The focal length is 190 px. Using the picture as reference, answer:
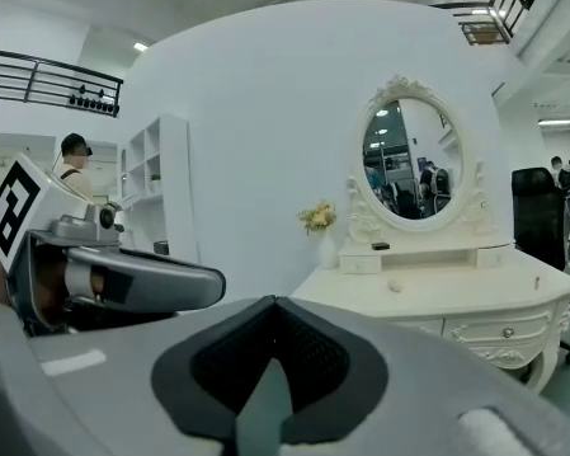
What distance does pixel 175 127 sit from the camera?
127.5 cm

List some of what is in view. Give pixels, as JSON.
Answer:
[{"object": "table", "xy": [480, 294]}]

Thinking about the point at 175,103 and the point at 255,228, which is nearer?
the point at 255,228

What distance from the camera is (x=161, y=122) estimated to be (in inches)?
45.85

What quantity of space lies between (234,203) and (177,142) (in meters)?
0.731

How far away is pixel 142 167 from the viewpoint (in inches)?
54.22

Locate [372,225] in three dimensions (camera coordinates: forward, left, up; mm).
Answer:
(852, -405, 7)

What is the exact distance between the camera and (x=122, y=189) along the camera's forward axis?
5.362 feet

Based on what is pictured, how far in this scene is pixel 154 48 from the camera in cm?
159.4

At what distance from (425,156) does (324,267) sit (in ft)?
2.298

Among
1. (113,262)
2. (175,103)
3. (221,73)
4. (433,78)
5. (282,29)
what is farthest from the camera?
(175,103)

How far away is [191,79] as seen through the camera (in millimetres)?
1296

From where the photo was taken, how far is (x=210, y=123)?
1.248m

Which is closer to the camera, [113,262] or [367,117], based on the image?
[113,262]

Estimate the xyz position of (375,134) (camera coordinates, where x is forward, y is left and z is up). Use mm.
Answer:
(800, -432, 435)

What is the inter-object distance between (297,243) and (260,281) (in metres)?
0.382

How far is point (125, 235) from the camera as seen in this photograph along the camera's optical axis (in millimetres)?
1756

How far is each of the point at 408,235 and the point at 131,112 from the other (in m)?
3.273
